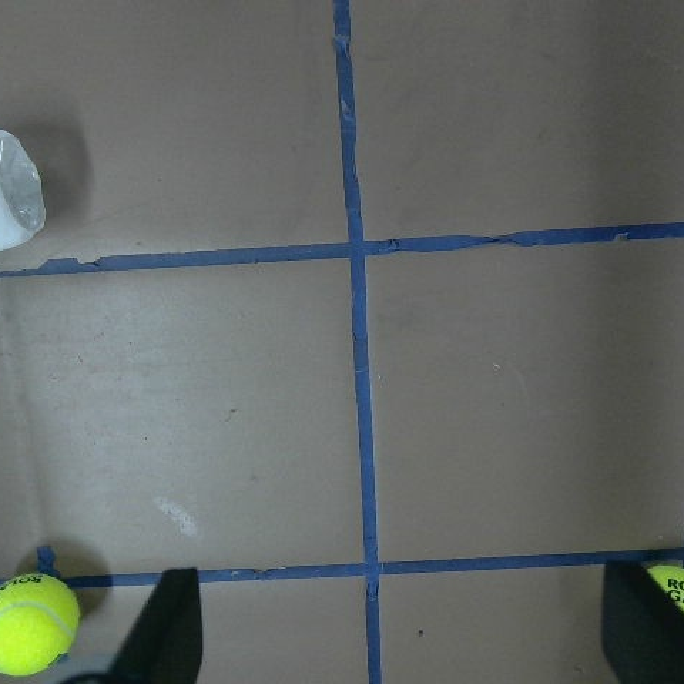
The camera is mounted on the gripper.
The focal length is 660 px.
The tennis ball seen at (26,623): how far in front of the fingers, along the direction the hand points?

In the gripper's forward direction, the gap from the tips to the tennis ball seen at (26,623) measures 27.0 centimeters.

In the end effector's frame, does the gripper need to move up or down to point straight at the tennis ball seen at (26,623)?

In the gripper's frame, the vertical direction toward the tennis ball seen at (26,623) is down.

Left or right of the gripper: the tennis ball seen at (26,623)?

In the photo, the tennis ball seen at (26,623) is found to the left of the gripper.

